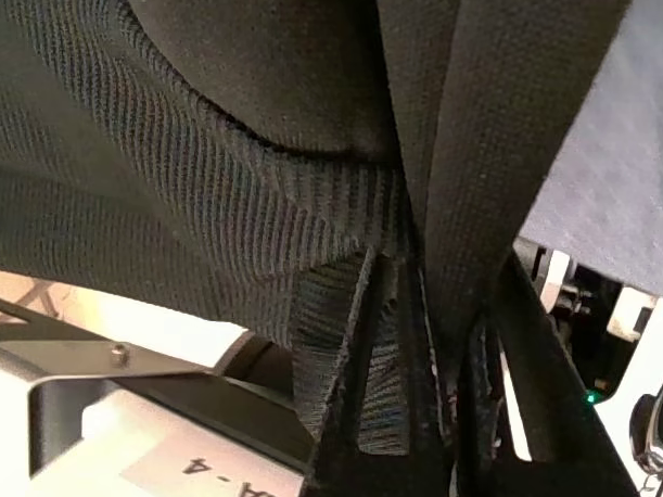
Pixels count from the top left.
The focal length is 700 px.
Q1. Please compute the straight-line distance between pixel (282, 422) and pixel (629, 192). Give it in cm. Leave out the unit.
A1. 25.4

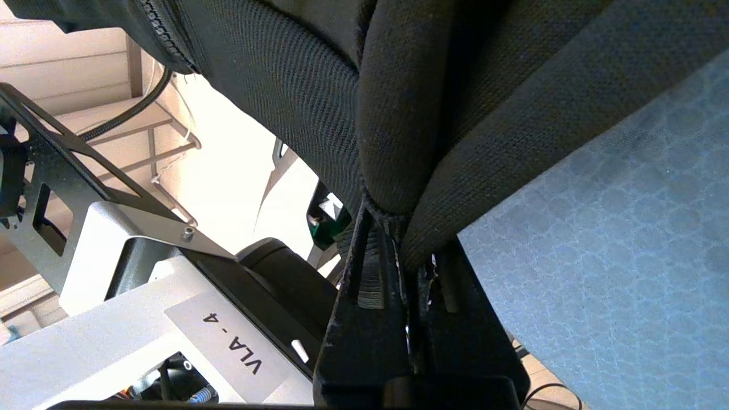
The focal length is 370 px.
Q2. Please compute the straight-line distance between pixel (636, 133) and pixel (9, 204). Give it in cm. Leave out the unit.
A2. 52.5

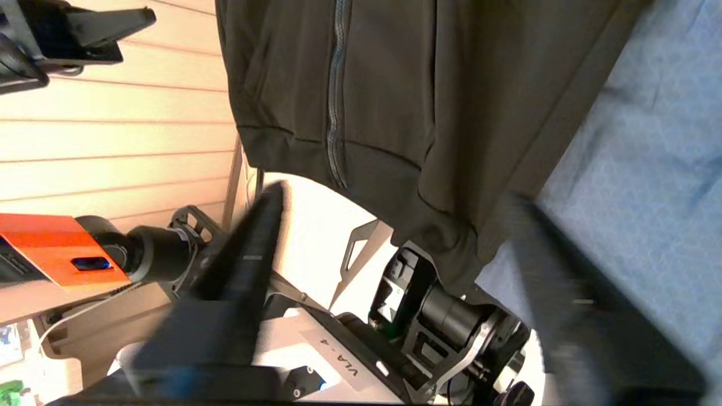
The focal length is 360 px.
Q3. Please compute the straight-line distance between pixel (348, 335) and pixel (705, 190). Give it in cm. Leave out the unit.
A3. 39.6

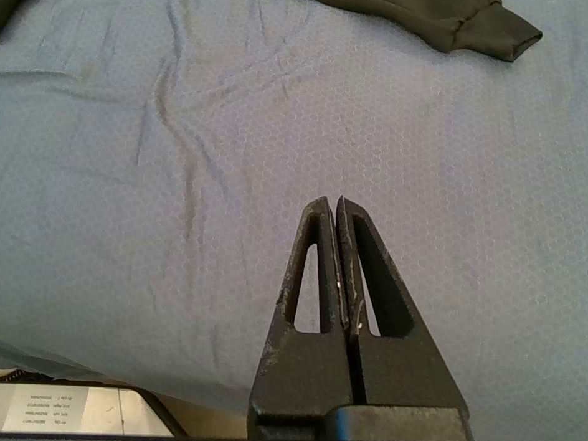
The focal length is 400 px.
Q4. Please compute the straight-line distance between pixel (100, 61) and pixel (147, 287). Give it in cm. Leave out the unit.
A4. 22.4

